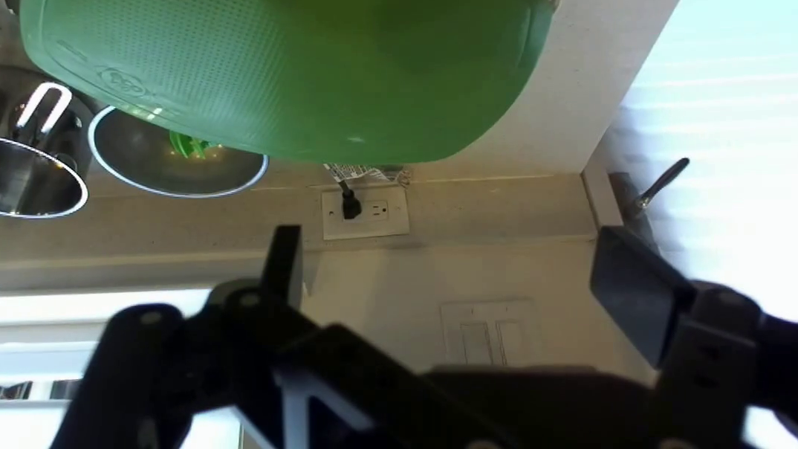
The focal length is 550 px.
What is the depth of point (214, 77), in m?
0.280
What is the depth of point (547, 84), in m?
0.636
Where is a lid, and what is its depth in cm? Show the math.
Pixel: (281, 41)
Edges: (22, 39), (546, 39)
Size in pixels = 546 - 22 = 524 px
Actual size ≈ 26.2 cm
Depth = focal length · actual size / size in pixels = 550 · 26.2 / 524 = 27.5 cm
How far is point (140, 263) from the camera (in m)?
0.774
